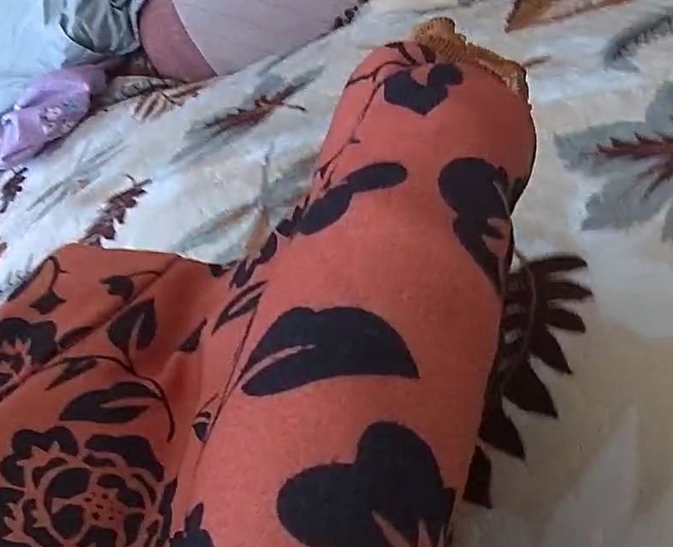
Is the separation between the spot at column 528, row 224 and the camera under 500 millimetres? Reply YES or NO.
YES
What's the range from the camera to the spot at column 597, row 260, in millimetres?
201 millimetres
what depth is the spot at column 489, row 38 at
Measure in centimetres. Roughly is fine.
37 centimetres
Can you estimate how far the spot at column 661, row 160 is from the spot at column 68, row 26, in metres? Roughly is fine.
0.67 metres
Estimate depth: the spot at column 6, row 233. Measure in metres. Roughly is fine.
0.54 metres
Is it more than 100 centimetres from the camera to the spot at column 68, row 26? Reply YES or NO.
NO
